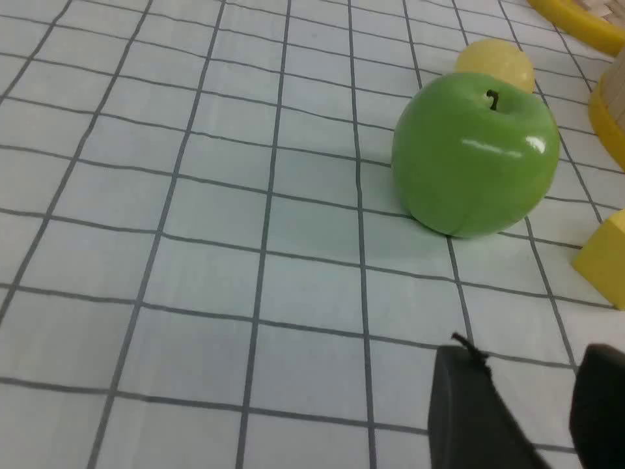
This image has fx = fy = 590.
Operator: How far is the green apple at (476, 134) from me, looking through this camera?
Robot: about 10.3in
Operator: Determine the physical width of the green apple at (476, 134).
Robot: about 3.0in
